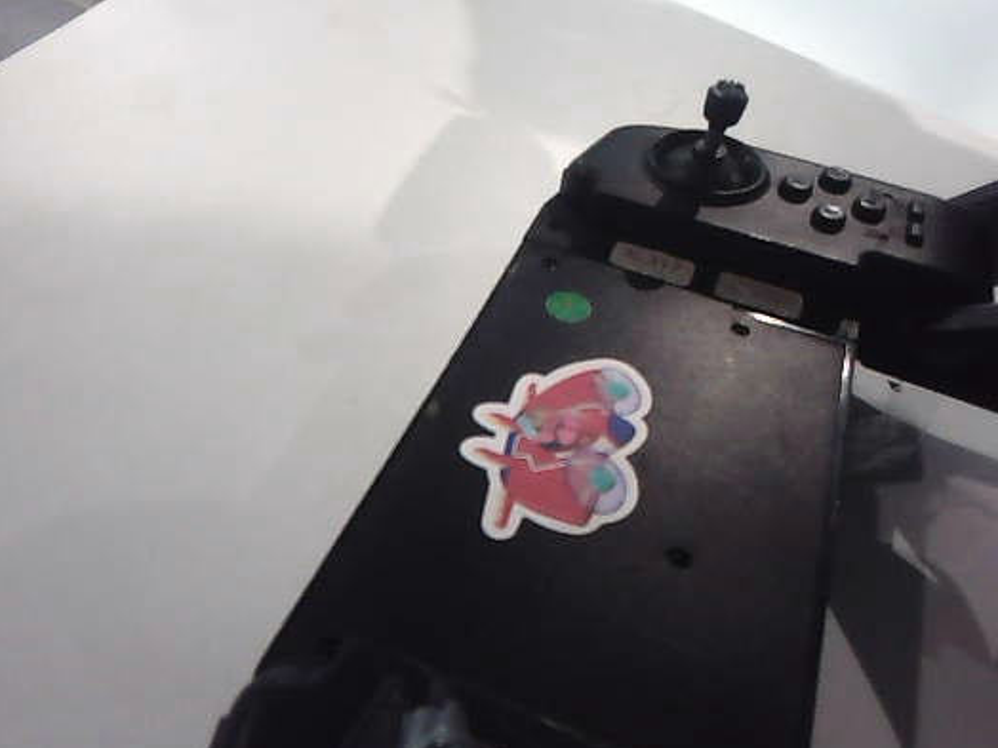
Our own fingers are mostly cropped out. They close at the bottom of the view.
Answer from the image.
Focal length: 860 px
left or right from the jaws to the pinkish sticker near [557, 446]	right
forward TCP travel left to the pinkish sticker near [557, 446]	7 cm
